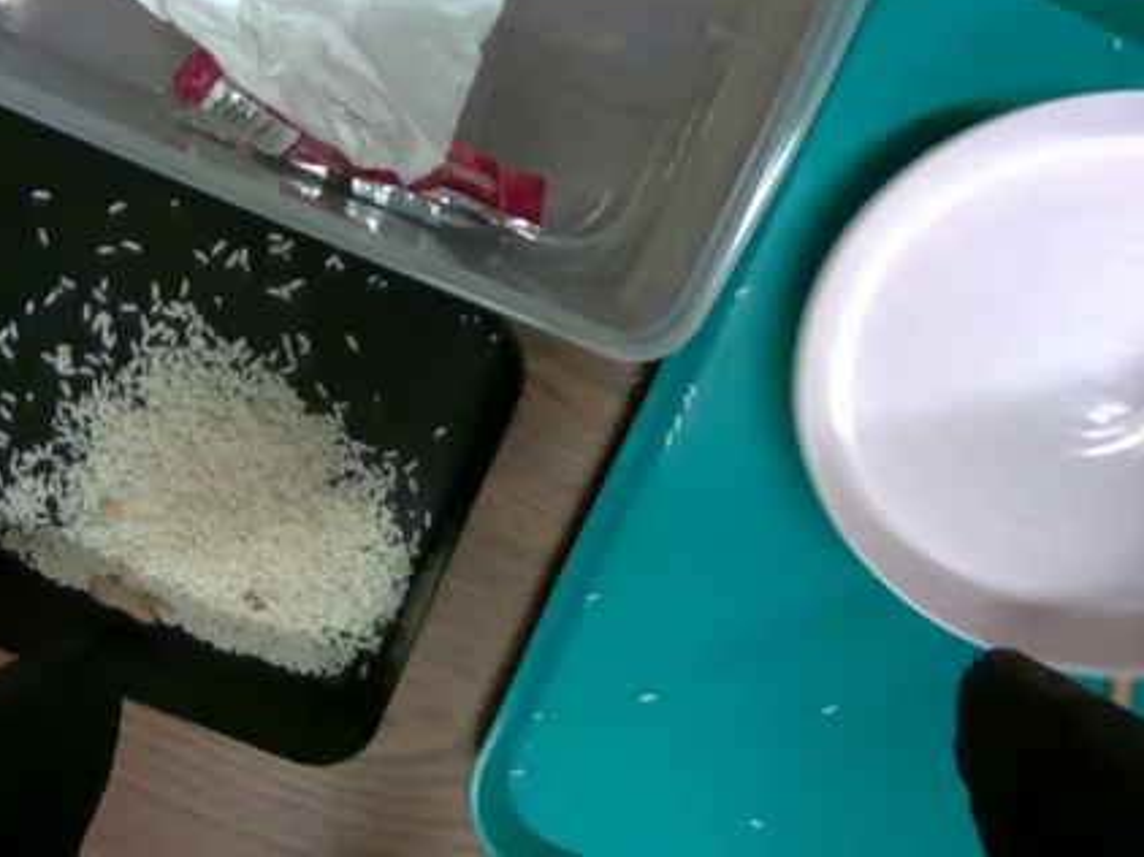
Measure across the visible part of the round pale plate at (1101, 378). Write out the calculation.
Physical size ~ 21.5 cm
Opposite edges: (1100, 96), (1100, 668)
Size in pixels = 668 - 96 = 572 px
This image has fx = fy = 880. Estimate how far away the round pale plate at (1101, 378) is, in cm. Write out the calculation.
Distance from the camera = focal length * physical size / size in pixels = 880 * 21.5 / 572 = 33.1 cm
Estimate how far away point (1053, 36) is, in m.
0.32
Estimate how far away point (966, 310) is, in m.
0.33
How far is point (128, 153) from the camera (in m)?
0.24
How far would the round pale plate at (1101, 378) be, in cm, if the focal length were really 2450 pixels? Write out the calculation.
Distance from the camera = focal length * physical size / size in pixels = 2450 * 21.5 / 572 = 92.1 cm
